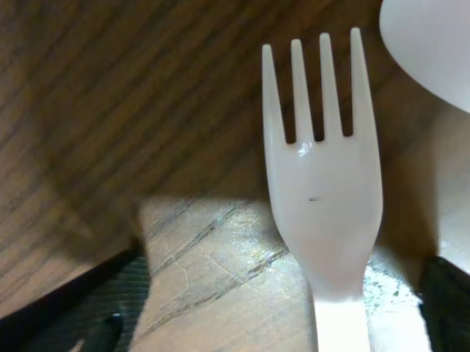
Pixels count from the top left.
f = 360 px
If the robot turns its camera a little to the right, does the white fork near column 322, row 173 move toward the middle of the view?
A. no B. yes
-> B
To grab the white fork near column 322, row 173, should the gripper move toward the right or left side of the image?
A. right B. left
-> A
